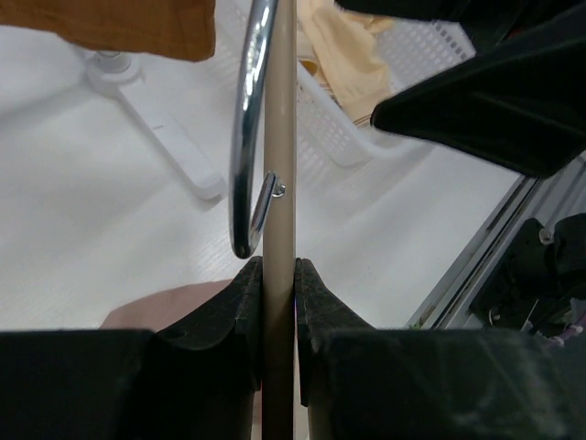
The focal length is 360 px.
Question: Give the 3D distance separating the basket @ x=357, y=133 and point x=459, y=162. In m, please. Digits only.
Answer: 0.259

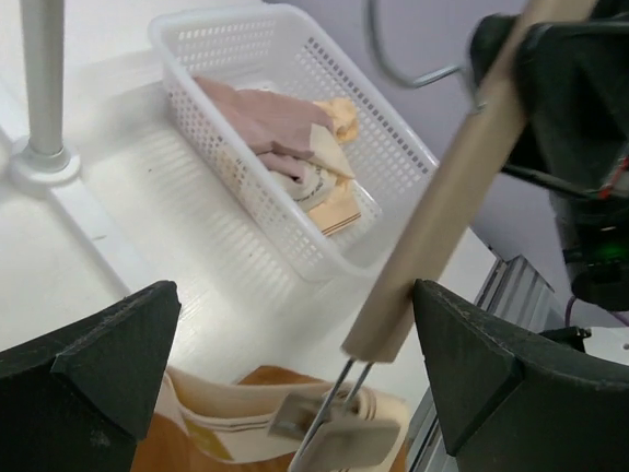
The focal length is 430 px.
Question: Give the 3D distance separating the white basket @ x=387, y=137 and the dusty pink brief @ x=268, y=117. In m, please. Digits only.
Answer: 0.163

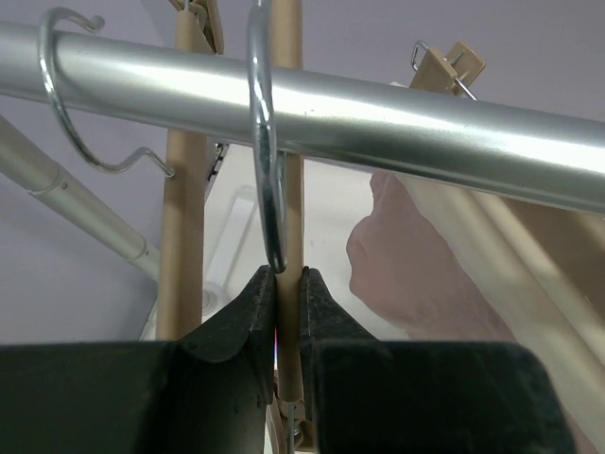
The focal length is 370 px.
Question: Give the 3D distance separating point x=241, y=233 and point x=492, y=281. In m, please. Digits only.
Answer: 0.420

